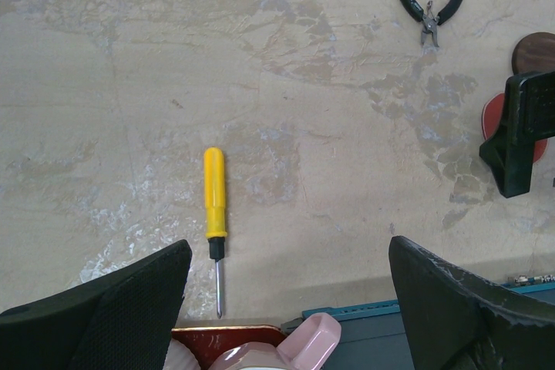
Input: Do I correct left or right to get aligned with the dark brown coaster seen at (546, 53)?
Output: Right
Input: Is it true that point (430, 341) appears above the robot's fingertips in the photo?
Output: No
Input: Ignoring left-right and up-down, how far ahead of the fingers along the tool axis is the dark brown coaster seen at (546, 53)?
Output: 288 millimetres
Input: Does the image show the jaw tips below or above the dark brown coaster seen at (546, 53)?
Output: Below
